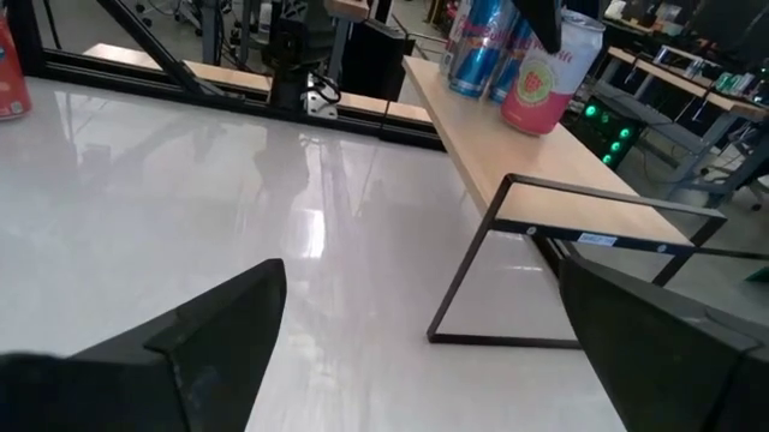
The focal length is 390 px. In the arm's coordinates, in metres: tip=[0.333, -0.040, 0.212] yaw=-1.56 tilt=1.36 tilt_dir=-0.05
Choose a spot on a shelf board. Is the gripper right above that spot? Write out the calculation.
Shelf board: at (529, 154)
Where the gripper would land: below the image
Offset right in the image ≈ 0.157 m
Offset up in the image ≈ 0.288 m
Image right, in the arm's axes = (cos(yaw), sin(yaw)) = (cos(-1.56), sin(-1.56)) = (0.011, -1.000)
Image up, in the arm's axes = (-sin(yaw), cos(yaw)) = (1.000, 0.011)
Move = offset right · image right + offset up · image up = 0.157 · (0.011, -1.000) + 0.288 · (1.000, 0.011) = (0.290, -0.154) m
Goal = tip + move = (0.333, -0.040) + (0.290, -0.154) = (0.623, -0.194) m
Length of the move = √(0.290² + (-0.154)²) = 0.328 m
Lined up (within 0.02 m)? 0.328 ≥ 0.02, so no
